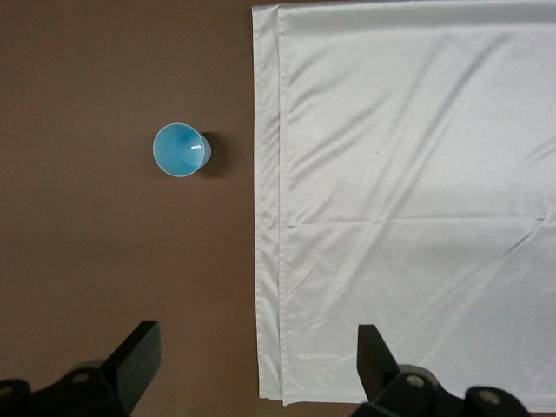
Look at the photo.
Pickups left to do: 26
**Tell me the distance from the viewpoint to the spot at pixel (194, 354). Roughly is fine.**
Close to 0.62 m.

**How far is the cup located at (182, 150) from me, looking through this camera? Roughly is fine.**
The depth is 0.56 m.

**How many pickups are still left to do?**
26 pickups

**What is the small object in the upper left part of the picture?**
A light blue cup

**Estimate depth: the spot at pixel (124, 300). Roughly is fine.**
It's about 0.61 m away.

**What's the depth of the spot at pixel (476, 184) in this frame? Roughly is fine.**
It's about 0.56 m away.

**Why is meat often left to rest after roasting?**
Resting helps the meat hold on to its juices when it is cut.

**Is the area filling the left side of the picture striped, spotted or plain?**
Plain

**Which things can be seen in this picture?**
A light blue cup, a creased white cloth, a brown surface and two black gripper fingers are in view.

